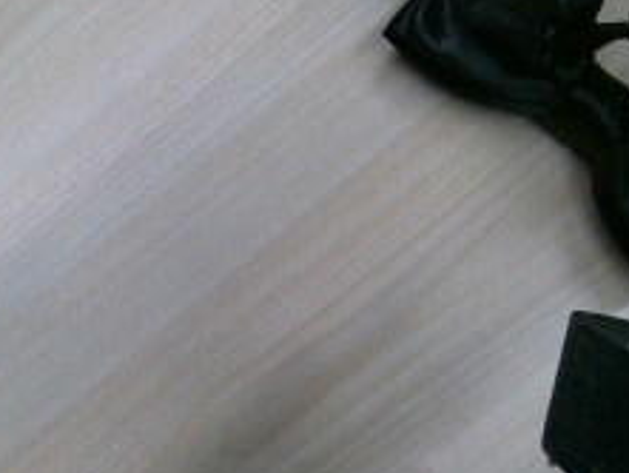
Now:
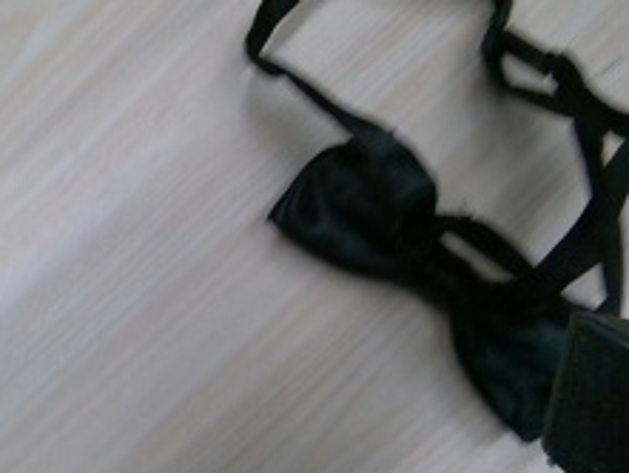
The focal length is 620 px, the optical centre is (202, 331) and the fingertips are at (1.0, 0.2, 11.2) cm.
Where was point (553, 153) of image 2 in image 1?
out of view
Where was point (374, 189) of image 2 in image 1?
out of view
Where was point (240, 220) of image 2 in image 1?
[349, 38]
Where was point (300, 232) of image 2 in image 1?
[423, 48]
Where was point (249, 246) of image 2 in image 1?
[358, 67]
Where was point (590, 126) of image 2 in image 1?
out of view
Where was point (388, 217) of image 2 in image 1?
[535, 29]
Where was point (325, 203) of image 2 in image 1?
[453, 16]
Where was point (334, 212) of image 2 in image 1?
[463, 26]
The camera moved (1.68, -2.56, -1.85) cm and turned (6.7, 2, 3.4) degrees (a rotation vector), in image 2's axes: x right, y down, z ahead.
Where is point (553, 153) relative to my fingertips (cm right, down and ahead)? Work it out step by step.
In image 1: out of view, so can't triangulate
Depth ≈ 18.7 cm
Right of the camera = (x - centre x) × depth / focal length = (553 - 202) × 18.7 / 620 = 10.6 cm
Down from the camera = (y - centre y) × depth / focal length = (153 - 331) × 18.7 / 620 = -5.4 cm
Offset = (right, down, depth) - fingertips = (10.6, -5.4, 18.7) - (1.0, 0.2, 11.2) = (9.6, -5.6, 7.5) cm
Between the fingers? no
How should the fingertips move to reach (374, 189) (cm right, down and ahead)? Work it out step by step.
In image 1: out of view, so can't triangulate
Depth ≈ 17.1 cm
Right of the camera = (x - centre x) × depth / focal length = (374 - 202) × 17.1 / 620 = 4.7 cm
Down from the camera = (y - centre y) × depth / focal length = (189 - 331) × 17.1 / 620 = -3.9 cm
Offset = (right, down, depth) - fingertips = (4.7, -3.9, 17.1) - (1.0, 0.2, 11.2) = (3.7, -4.1, 5.9) cm
Between the fingers? no
